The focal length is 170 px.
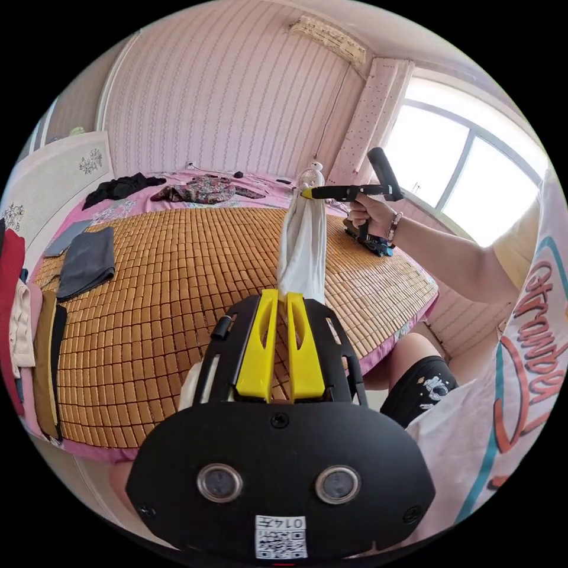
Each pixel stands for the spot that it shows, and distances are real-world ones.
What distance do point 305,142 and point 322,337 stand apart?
216.8 cm

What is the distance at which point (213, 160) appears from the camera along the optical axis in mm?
1223

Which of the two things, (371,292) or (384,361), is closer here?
(384,361)

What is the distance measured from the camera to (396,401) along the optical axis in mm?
275

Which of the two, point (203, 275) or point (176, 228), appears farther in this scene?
point (176, 228)

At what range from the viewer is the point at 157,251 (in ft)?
1.269

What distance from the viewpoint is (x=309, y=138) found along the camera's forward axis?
4.671 ft

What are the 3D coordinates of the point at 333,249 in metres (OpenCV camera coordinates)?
(0.192, -0.162, 0.673)

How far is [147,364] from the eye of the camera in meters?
0.210

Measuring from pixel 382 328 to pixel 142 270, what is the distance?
0.674m

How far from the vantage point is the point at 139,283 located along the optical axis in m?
0.308

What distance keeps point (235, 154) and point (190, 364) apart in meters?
1.816

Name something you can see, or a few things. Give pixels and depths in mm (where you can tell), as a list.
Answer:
- white short sleeve (302, 245)
- bamboo mat (177, 267): 378 mm

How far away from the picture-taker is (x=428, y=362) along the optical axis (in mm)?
294

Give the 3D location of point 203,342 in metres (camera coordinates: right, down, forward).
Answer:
(-0.155, 0.098, 0.275)

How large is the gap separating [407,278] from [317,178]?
88.0 cm

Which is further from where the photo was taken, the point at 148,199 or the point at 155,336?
the point at 148,199

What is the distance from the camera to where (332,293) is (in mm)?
469
